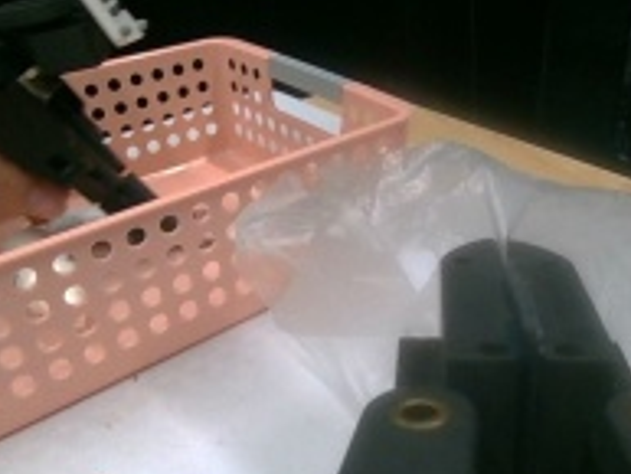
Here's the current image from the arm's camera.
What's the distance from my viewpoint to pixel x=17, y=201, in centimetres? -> ~38.2 cm.
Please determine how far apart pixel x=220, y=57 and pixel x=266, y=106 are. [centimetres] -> ~5.5 cm.
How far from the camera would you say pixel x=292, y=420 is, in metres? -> ~0.305 m.
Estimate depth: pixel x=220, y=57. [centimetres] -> ~52.6 cm.
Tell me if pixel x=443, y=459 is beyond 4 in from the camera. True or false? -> False.
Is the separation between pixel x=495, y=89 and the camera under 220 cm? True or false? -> True.
